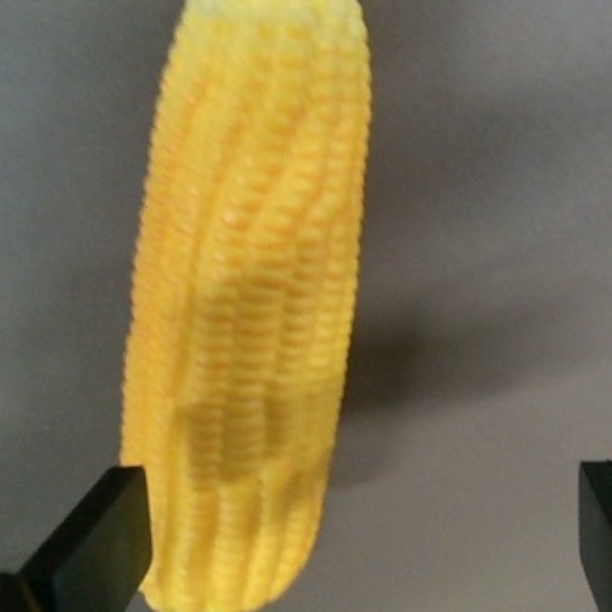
[request] Break down the path from the hand to the corn near (248, 242) into its three gripper-frame parts. Report lengths in meters. No need to be exact. Reply in plain English.
[reply] Roughly 0.02 m to the left, 0.06 m up and 0.01 m back.
